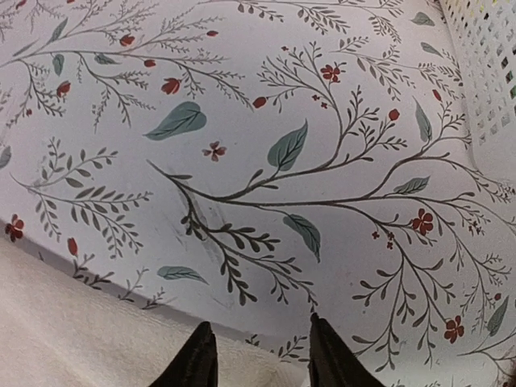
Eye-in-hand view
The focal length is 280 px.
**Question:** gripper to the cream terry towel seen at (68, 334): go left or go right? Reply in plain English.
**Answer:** Left, as far as I can tell.

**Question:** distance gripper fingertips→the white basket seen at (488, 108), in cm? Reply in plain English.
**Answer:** Around 18.0 centimetres to the white basket.

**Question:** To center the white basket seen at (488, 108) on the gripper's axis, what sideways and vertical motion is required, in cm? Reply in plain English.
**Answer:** Move 14.3 centimetres to the right and 8.1 centimetres up.

